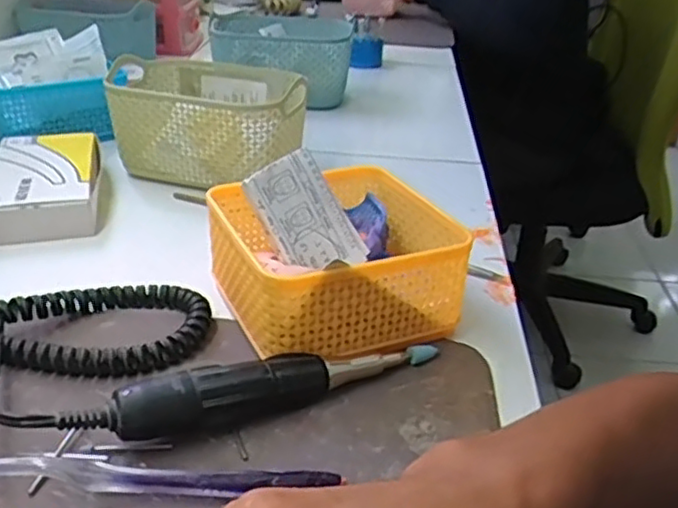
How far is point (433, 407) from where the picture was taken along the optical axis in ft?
1.176

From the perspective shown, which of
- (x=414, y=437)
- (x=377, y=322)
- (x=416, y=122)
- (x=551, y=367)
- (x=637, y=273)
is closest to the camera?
(x=414, y=437)

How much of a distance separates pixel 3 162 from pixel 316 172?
29.5 centimetres

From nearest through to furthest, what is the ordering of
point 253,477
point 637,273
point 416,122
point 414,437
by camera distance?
point 253,477 < point 414,437 < point 416,122 < point 637,273

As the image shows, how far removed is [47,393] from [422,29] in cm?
106.7

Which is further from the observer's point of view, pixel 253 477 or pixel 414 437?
pixel 414 437

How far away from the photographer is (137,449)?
321mm

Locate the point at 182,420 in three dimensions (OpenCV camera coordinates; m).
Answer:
(-0.073, 0.078, 0.315)

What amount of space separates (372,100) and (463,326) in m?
0.540

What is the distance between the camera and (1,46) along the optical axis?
0.705 meters

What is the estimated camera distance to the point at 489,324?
418 mm

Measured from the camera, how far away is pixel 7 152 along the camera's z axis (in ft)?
1.891

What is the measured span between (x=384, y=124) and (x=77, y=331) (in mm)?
512

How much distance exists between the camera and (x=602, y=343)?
168.6 centimetres

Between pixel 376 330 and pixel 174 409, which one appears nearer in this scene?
pixel 174 409

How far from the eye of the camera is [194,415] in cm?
31.7

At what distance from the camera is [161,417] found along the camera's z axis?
31.0cm

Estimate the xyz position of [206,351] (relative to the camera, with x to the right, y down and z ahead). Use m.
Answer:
(-0.077, 0.057, 0.393)

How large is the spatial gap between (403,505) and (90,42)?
682mm

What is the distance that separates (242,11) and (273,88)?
680 millimetres

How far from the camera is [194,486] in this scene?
0.298m

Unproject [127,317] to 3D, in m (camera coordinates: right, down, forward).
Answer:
(-0.130, 0.039, 0.416)

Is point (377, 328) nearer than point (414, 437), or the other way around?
point (414, 437)
